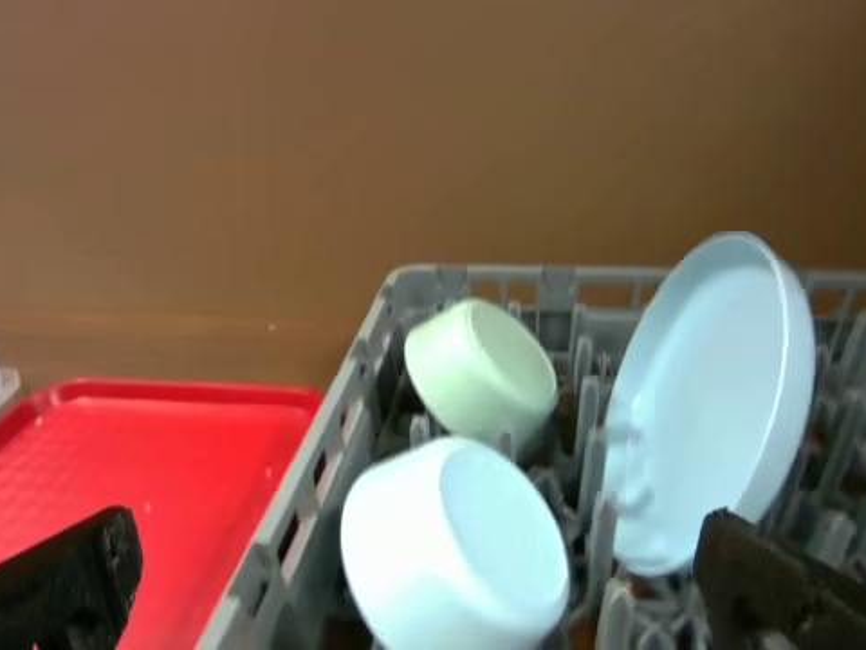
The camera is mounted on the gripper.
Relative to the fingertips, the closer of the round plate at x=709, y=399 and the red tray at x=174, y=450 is the round plate.
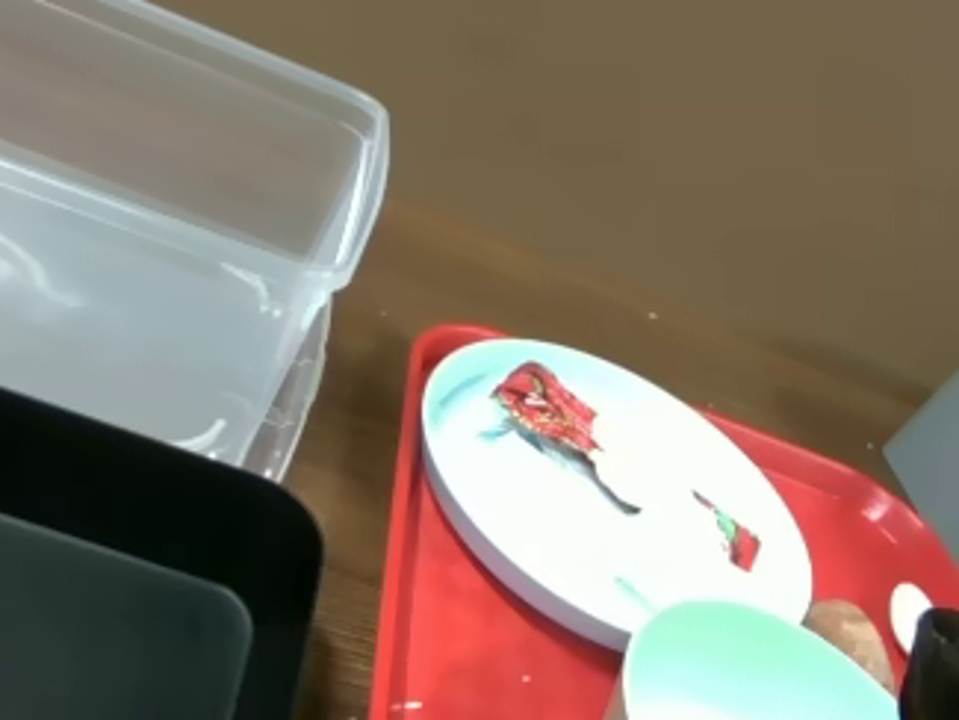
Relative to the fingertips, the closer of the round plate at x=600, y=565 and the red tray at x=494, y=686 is the red tray.
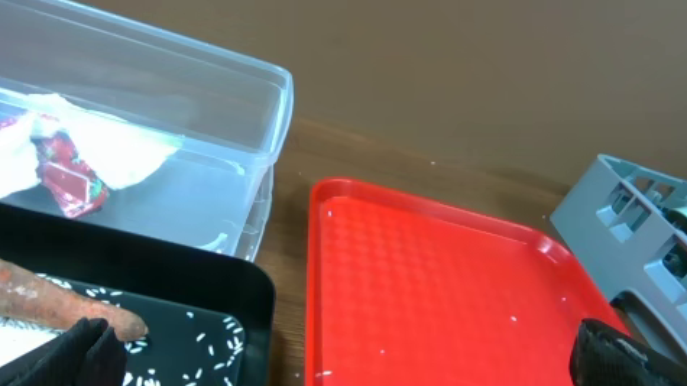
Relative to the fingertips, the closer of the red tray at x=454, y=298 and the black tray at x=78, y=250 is the black tray.
